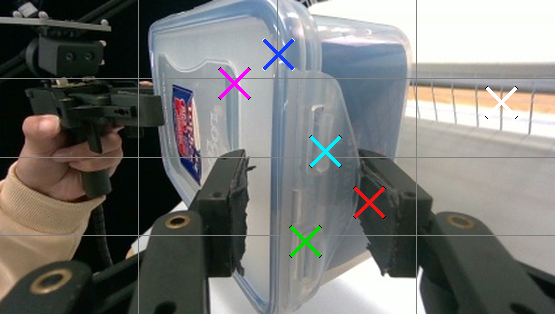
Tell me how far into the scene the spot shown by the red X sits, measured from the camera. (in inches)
3.3 inches.
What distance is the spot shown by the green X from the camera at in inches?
3.6 inches.
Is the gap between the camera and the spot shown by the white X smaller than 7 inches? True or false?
False.
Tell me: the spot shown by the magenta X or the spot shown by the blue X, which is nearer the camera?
The spot shown by the blue X.
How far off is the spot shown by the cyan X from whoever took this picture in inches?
3.4 inches.
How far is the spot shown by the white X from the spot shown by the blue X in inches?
16.9 inches.
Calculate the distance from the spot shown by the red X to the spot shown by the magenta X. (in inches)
2.8 inches.
